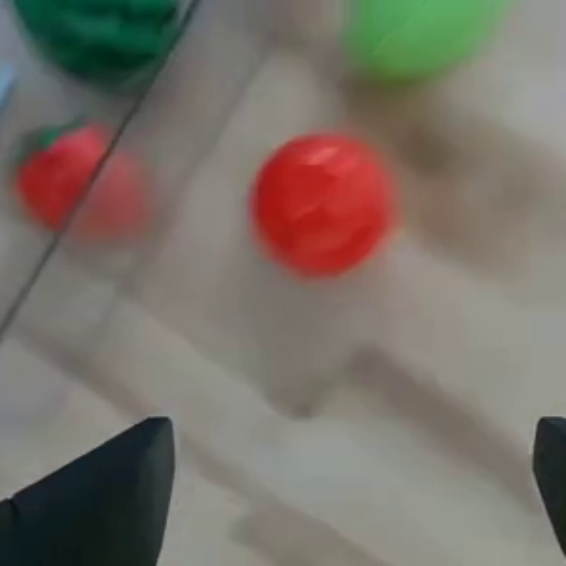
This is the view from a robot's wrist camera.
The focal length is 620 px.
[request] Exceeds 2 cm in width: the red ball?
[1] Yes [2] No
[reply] 1
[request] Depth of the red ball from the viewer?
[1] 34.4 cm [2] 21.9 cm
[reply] 2
